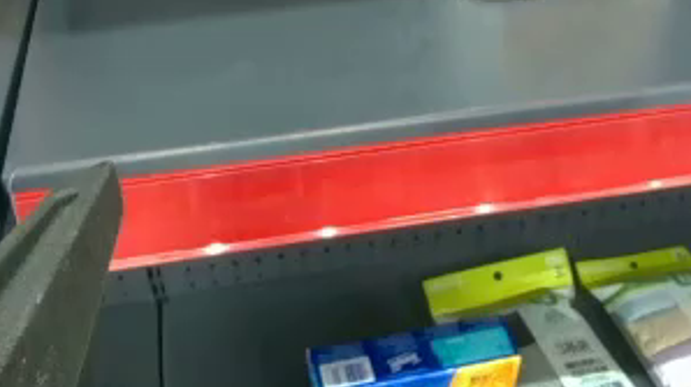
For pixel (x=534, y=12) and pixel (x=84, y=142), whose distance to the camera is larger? Pixel (x=534, y=12), it's more distant.
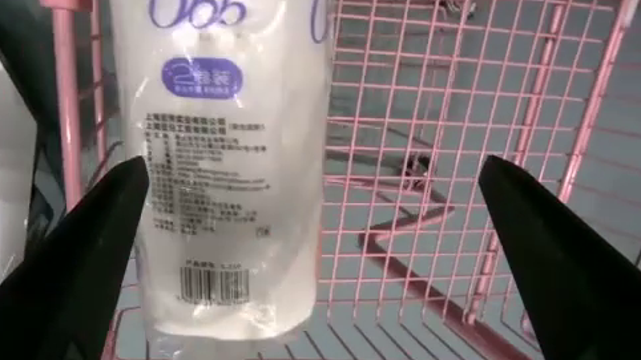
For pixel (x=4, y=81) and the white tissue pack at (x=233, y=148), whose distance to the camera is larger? Pixel (x=4, y=81), it's more distant.
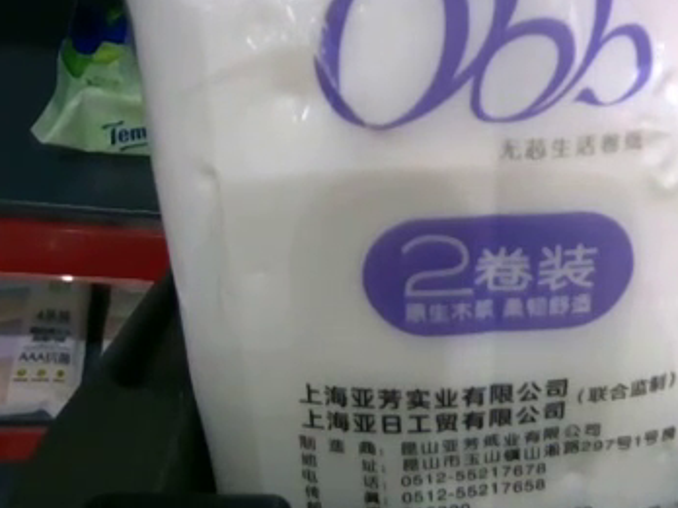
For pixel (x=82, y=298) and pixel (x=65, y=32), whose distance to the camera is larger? Pixel (x=82, y=298), it's more distant.
